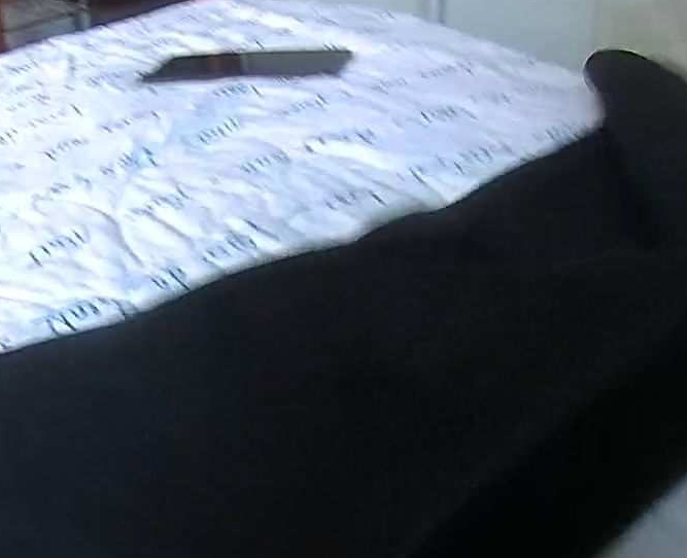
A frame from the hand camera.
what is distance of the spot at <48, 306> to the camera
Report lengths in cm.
about 31.7 centimeters
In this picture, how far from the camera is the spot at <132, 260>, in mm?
about 343 millimeters
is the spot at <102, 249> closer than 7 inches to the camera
no
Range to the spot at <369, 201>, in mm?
about 378 millimeters
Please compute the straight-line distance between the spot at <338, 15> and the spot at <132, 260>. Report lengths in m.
about 0.459 meters
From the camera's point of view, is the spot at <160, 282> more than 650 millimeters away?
no
